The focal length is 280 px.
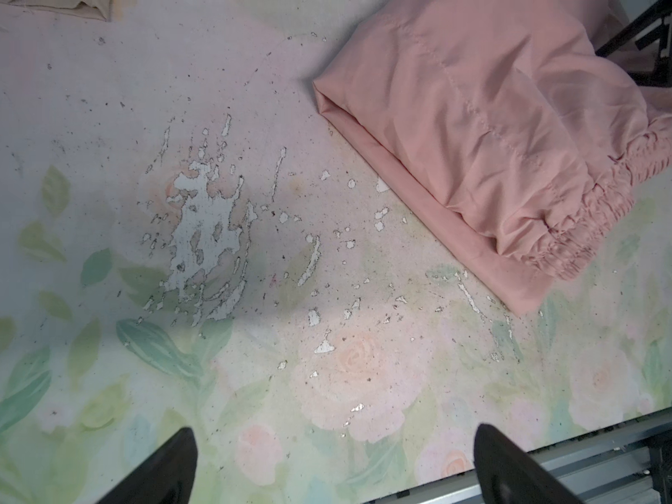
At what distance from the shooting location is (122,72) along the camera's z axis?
206 millimetres

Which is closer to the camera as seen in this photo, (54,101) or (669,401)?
(54,101)

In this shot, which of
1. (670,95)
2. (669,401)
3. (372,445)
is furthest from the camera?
(669,401)

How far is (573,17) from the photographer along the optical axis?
0.876 feet

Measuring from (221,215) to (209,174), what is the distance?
0.030 meters

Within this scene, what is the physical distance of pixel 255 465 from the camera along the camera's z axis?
0.202 meters

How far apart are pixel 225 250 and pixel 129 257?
62 millimetres

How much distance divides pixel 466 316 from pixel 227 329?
20.9 centimetres

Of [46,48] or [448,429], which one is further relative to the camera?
[448,429]

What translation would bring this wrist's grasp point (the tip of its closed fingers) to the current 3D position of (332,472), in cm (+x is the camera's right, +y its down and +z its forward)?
(-0.1, 10.8, 12.6)

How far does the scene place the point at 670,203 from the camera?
0.349 metres

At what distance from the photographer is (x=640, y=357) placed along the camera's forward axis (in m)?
0.316

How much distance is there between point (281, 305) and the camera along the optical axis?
8.59 inches

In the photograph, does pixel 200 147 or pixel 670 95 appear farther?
pixel 670 95

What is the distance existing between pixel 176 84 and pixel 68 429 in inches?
9.15

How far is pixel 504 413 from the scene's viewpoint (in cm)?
26.2

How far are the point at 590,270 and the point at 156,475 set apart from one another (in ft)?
1.309

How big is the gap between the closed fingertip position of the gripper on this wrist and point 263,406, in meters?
0.140

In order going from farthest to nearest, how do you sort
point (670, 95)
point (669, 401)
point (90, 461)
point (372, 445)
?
point (669, 401) > point (670, 95) > point (372, 445) > point (90, 461)

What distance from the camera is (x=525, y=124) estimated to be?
235 millimetres

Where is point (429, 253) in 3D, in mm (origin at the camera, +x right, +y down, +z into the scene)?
(83, 3, 255)

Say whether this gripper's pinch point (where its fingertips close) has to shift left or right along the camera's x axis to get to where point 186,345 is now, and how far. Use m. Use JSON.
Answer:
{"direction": "left", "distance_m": 0.106}

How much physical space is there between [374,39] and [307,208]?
0.135 meters

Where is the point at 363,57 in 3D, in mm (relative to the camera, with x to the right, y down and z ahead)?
(21, -142, 235)

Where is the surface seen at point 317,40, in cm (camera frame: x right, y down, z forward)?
(-1.5, -16.2, 24.6)

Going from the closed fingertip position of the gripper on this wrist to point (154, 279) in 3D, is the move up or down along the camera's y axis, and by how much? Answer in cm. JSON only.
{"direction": "up", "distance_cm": 3.9}

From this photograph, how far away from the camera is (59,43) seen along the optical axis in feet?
0.650
